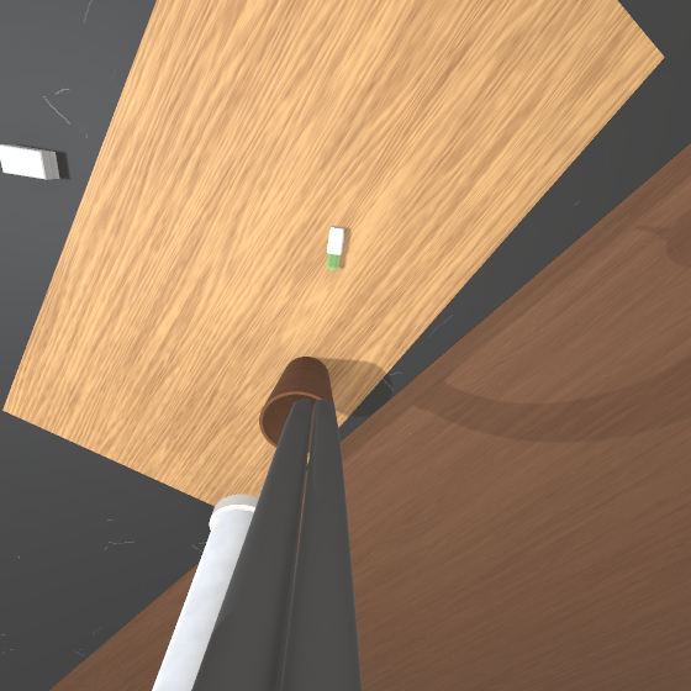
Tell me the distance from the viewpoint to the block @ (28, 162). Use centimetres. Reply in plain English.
31.4 cm, roughly.
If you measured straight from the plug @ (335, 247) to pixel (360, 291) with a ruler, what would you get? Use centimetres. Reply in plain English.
Straight line: 5.5 cm.
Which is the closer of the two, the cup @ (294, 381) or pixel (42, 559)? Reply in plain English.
The cup @ (294, 381), I think.
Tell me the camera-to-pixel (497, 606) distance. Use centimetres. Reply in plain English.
192.0 cm.
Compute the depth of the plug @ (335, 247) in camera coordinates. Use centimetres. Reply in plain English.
About 35.0 cm from the camera.
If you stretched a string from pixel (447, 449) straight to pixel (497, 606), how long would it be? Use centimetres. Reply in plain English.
My estimate is 110.5 cm.
